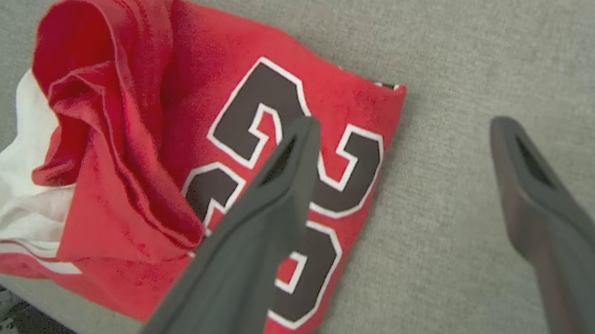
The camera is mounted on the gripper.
1. What distance separates the point at (499, 64) from the camera? (in mm) No need to be exact.
Measured from the camera, the point at (499, 64) is 190 mm away.
2. Is the point at (215, 319) in excess of 100 mm from the lens? True or false?
false
3. Judging from the image, how far is the point at (472, 167) from the point at (148, 78)? (in mm) No need to be exact.
The point at (148, 78) lies at a distance from the point at (472, 167) of about 154 mm.
4. i need the depth for the point at (148, 78)
(in mm) No need to be exact.
The point at (148, 78) appears at a camera distance of 210 mm.
